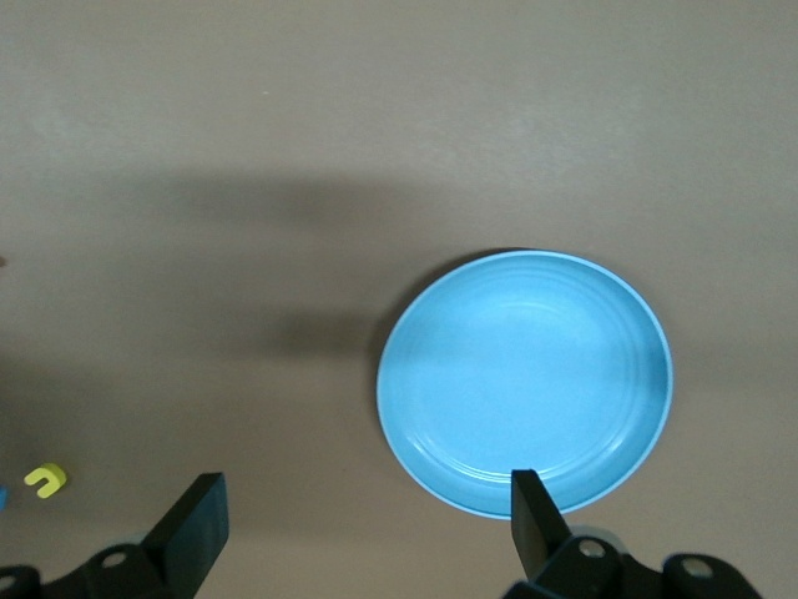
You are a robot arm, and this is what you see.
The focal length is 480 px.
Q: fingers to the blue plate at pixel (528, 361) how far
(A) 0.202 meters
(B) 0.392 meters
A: A
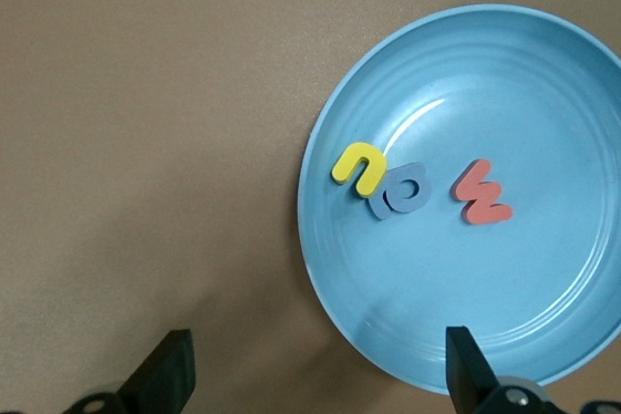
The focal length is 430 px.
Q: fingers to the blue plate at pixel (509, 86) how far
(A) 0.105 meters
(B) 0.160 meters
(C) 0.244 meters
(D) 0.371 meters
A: B
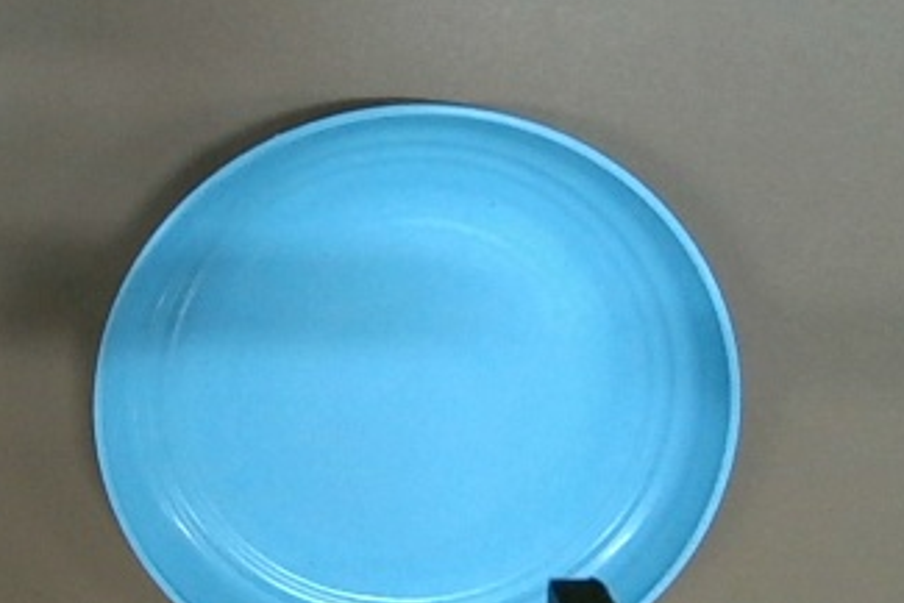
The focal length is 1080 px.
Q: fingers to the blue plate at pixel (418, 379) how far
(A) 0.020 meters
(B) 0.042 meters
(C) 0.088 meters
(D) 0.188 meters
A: D
